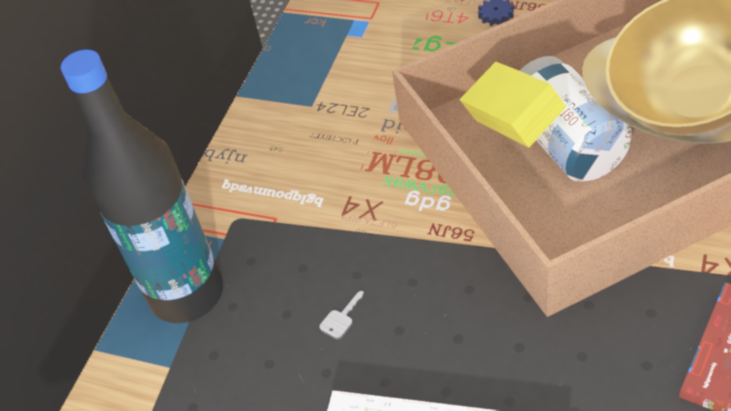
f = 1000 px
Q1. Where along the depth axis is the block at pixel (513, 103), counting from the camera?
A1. About 951 millimeters from the camera.

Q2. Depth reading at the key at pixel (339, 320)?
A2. Approximately 938 millimeters.

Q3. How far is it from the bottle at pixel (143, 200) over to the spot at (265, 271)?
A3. approx 195 millimeters

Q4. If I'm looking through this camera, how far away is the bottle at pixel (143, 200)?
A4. About 830 millimeters.

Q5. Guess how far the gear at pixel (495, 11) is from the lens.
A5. I'd estimate 1186 millimeters.

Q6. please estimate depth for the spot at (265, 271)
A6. Somewhere near 991 millimeters.

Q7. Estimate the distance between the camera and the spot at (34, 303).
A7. It's about 1132 millimeters away.

